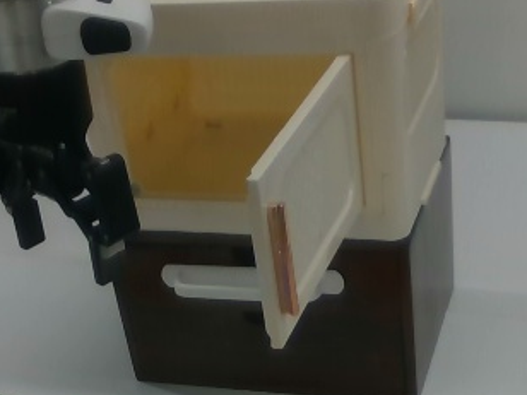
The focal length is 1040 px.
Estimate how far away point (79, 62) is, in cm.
71.9
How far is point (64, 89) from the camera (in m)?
0.70
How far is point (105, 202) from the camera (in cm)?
72.0
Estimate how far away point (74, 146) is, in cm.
72.6
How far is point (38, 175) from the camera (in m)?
0.74
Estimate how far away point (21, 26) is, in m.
0.66
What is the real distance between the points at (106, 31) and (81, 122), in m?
0.07
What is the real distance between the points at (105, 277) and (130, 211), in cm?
6.2
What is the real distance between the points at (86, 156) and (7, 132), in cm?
5.6
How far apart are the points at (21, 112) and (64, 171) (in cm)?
5.4
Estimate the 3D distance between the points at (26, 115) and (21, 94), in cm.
1.5
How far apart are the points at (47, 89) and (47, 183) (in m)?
0.07
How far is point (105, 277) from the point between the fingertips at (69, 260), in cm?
5.2
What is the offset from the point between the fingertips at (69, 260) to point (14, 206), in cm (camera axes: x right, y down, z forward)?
-4.3, -4.3, 0.0
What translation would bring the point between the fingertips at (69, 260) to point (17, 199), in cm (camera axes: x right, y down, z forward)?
-3.8, -4.7, -0.9
